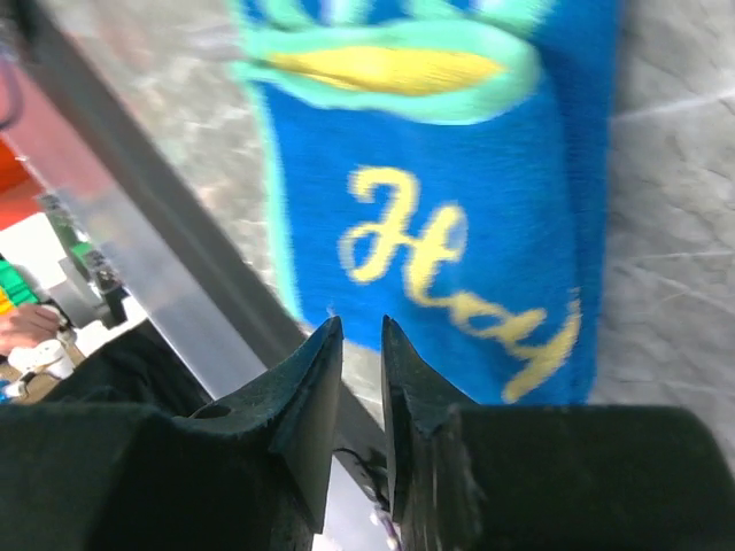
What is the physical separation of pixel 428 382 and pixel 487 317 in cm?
4.6

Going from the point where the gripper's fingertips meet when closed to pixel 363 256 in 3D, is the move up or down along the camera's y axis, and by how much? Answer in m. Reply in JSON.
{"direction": "up", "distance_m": 0.024}

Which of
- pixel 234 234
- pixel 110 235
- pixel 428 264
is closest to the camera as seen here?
pixel 428 264

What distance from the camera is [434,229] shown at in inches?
5.23

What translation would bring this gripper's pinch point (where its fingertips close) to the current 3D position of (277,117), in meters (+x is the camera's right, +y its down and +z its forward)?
(-0.029, -0.072, 0.006)

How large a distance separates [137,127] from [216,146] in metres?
0.103

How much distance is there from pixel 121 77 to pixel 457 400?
0.296 m

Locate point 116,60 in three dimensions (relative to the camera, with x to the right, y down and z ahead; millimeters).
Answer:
(-155, -126, 265)

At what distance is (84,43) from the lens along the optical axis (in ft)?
0.936

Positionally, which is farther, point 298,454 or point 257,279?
point 257,279

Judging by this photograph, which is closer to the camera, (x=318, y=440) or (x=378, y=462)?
(x=318, y=440)

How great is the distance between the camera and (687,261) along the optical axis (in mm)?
103

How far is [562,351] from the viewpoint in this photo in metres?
0.120

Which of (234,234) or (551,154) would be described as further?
(234,234)

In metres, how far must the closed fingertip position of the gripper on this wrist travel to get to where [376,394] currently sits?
0.133

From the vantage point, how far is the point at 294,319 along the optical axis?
0.295 m

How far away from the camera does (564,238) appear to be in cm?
10.7

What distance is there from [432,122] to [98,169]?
1.384 ft

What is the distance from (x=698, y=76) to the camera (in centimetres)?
8.3

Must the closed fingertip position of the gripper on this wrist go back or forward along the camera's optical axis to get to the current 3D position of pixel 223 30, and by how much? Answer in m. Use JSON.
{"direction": "forward", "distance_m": 0.027}

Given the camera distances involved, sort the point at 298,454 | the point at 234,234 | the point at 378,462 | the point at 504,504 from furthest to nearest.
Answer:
the point at 378,462 → the point at 234,234 → the point at 298,454 → the point at 504,504

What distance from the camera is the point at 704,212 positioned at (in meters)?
0.095

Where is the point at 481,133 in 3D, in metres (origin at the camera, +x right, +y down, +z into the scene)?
(0.024, -0.033, 0.105)

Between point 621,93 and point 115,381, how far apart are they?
1.077m

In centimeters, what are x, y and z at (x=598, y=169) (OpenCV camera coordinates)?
(5.0, -2.3, 10.1)

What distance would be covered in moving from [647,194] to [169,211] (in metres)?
0.328

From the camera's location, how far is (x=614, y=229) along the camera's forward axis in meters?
0.111
